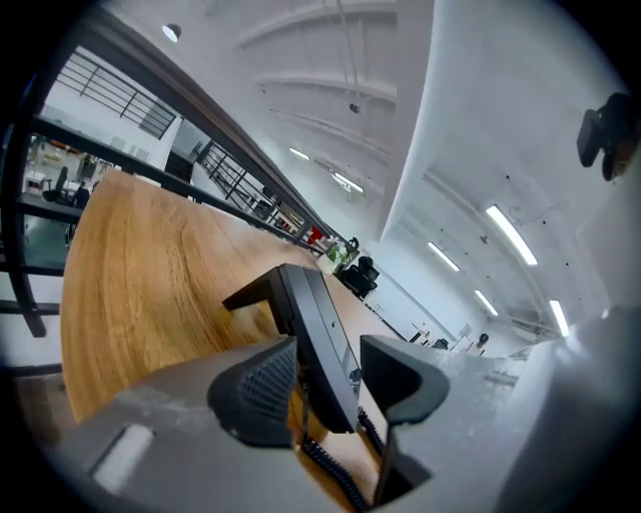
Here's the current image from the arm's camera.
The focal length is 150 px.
> Quick one: depth of the point at x=390, y=188?
~2.07 m
> Which is further into the scene, the point at x=441, y=211 or the point at x=404, y=336?
the point at x=404, y=336
> What is the distance between the camera and the point at x=324, y=156?
~4.65 m
> How far back from the lens is the point at x=324, y=144?
~4.14 m
> From the camera, how far is the point at x=309, y=335?
~0.13 m
> I'd like the distance from the camera to the point at x=388, y=293.
~4.92 m
> Please estimate how far the point at x=404, y=336 lies from the point at x=324, y=144.
~6.95 m
